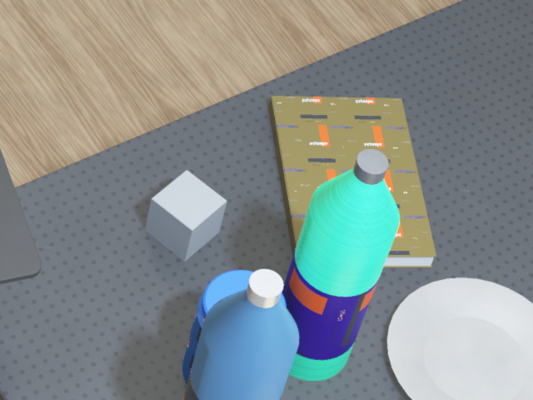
depth of the cube at [185, 215]:
1.94 metres
estimated 3D distance, the bottle at [339, 264] to the cube at [185, 215]:
0.25 metres
3D distance between the spot at [87, 262] and the spot at [140, 141]:
0.18 metres
the bottle at [339, 264] depth (from camera):
1.75 metres
sensor-to-spot at [418, 185] distance:
2.07 metres
the spot at [423, 226] depth from viewpoint:
2.04 metres
the spot at [411, 300] range from camera:
1.98 metres
